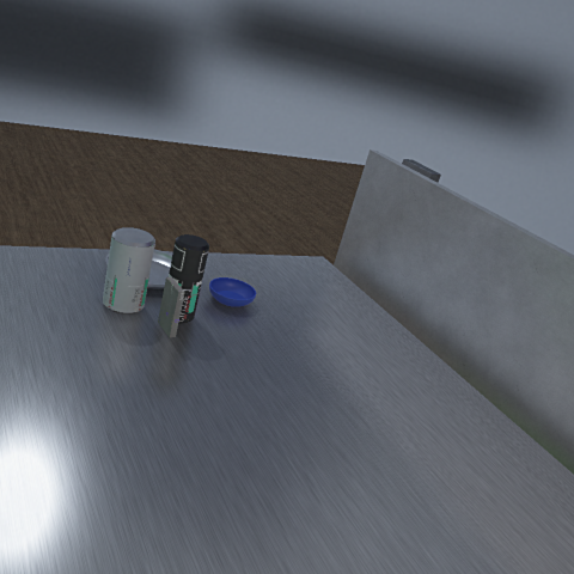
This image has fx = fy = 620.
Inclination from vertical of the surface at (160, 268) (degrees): 88
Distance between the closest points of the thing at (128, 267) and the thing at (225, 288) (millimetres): 121
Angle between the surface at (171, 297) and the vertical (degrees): 1
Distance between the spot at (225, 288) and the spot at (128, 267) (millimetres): 234
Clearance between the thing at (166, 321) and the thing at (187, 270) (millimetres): 7
